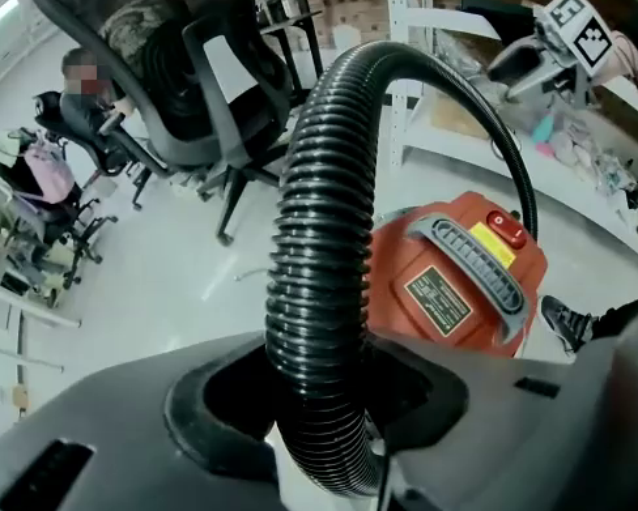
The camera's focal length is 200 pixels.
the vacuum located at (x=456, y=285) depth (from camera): 17.2 centimeters
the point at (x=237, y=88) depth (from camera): 37.3 centimeters
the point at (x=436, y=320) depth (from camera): 16.5 centimeters
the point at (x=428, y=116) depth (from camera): 64.8 centimeters
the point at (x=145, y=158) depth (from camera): 50.8 centimeters
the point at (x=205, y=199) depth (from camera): 101.2 centimeters
